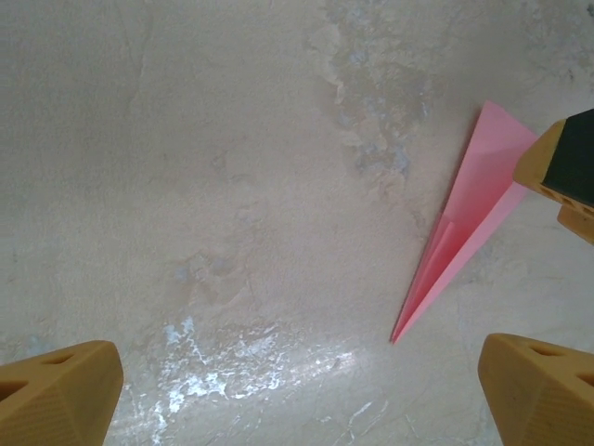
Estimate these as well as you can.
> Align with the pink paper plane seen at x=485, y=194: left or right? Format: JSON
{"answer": "right"}
